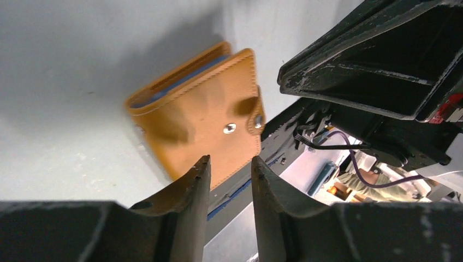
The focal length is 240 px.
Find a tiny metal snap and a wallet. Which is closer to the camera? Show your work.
Tiny metal snap: pixel (229, 129), depth ≈ 16.6 cm
Wallet: pixel (196, 111), depth ≈ 13.9 cm
Comparison: 13.9 < 16.6
Closer: wallet
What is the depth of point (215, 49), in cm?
14.4
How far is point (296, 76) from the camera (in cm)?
14.0
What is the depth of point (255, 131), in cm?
18.6
